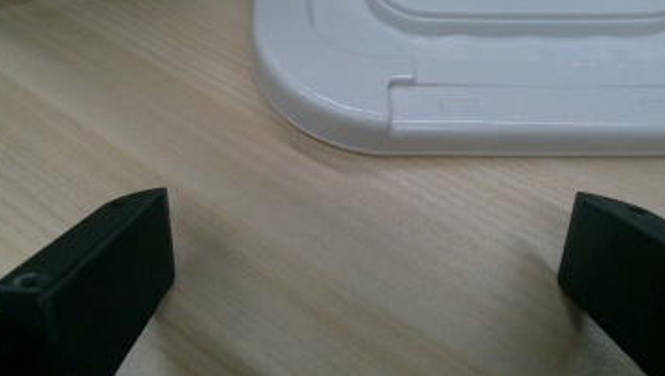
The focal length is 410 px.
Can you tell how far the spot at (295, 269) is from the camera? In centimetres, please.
9.9 cm, roughly.
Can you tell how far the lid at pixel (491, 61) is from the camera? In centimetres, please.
11.5 cm, roughly.
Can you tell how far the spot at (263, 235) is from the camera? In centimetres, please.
10.3 cm, roughly.
